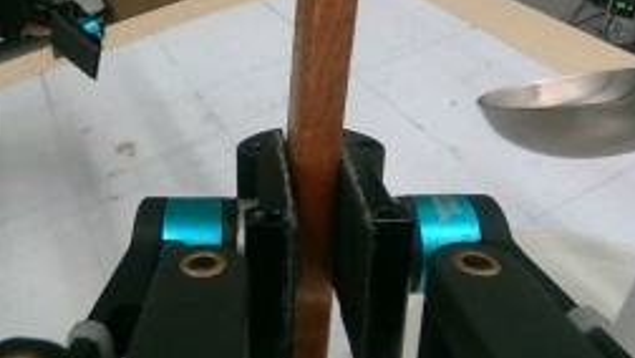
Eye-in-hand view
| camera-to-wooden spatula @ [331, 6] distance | 8.6 centimetres |
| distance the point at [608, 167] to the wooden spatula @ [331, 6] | 34.9 centimetres |
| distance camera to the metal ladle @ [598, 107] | 17.1 centimetres |
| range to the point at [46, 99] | 49.5 centimetres |
